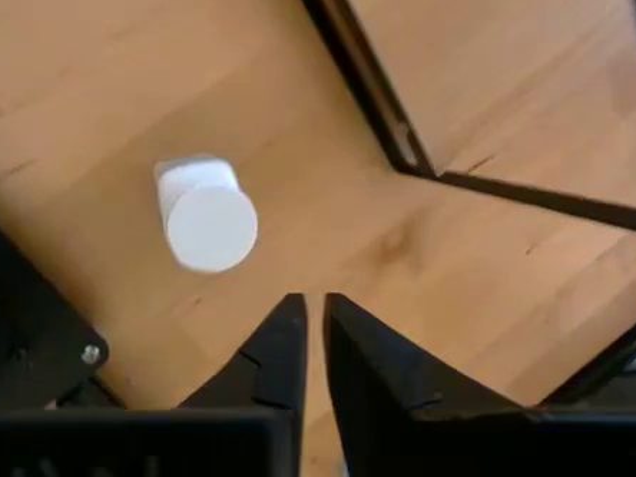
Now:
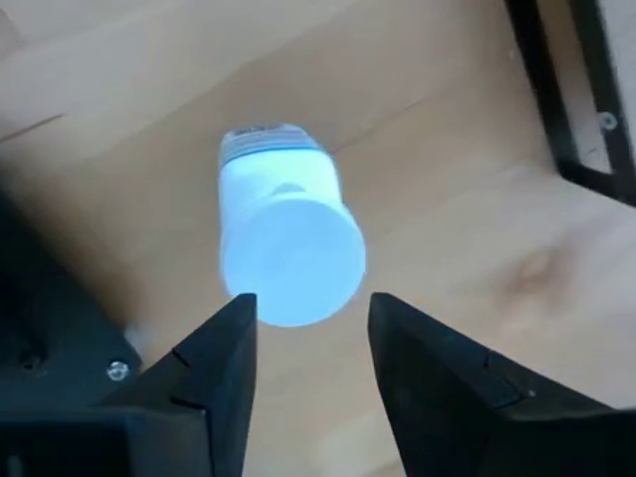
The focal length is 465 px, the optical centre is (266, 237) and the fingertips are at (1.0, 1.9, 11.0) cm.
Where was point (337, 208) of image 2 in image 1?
[239, 193]
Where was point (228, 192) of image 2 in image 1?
[165, 194]
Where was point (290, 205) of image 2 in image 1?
[209, 192]
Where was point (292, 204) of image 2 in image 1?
[211, 191]
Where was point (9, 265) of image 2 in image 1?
[0, 277]
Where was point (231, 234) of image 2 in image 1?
[172, 220]
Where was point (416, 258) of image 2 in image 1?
[306, 245]
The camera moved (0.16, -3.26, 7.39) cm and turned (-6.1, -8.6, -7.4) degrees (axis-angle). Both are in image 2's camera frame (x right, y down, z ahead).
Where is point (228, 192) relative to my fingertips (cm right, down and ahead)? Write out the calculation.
Match in image 1: (165, 194)
Lens distortion: small
Without the rotation = (165, 194) rotated by (6.1, 8.6, 7.4) degrees = (245, 137)
Shift in y = 137 - 192 = -55 px
Pixels from centre = 137 - 237 = -100 px
Depth = (focal length * move down - pixels from centre * move ahead) / shift = (465 * (-3.26) - (-100) * 7.39) / (-55) = (-1515.9 - (-739)) / (-55) = -776.9 / (-55) = 14.1 cm
Right of the camera = (x - centre x) * depth / focal length = (228 - 266) * 14.1 / 465 = -1.2 cm
Down from the camera = (y - centre y) * depth / focal length = (192 - 237) * 14.1 / 465 = -1.4 cm
Offset = (right, down, depth) - fingertips = (-1.2, -1.4, 14.1) - (1.0, 1.9, 11.0) = (-2.2, -3.3, 3.1) cm
Would the fingertips close on that exact spot? no
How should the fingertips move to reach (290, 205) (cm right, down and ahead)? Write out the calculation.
Match in image 1: (209, 192)
Lens distortion: small
Without the rotation = (209, 192) rotated by (6.1, 8.6, 7.4) degrees = (288, 139)
Shift in y = 139 - 205 = -66 px
Pixels from centre = 139 - 237 = -98 px
Depth = (focal length * move down - pixels from centre * move ahead) / shift = (465 * (-3.26) - (-98) * 7.39) / (-66) = (-1515.9 - (-724.22)) / (-66) = -791.68 / (-66) = 12.0 cm
Right of the camera = (x - centre x) * depth / focal length = (290 - 266) * 12.0 / 465 = 0.6 cm
Down from the camera = (y - centre y) * depth / focal length = (205 - 237) * 12.0 / 465 = -0.8 cm
Offset = (right, down, depth) - fingertips = (0.6, -0.8, 12.0) - (1.0, 1.9, 11.0) = (-0.4, -2.7, 1.0) cm
Would the fingertips close on that exact spot? no
